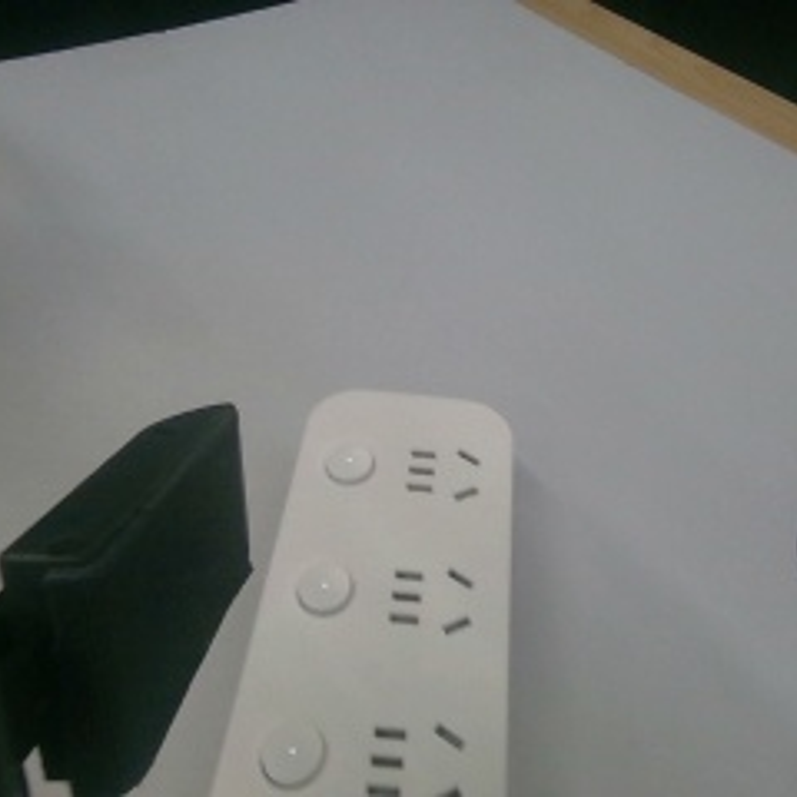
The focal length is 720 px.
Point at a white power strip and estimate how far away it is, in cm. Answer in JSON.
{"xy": [370, 718], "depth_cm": 17.6}
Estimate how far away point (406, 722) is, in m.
0.177
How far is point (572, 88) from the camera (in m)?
0.475
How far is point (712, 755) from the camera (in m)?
0.208
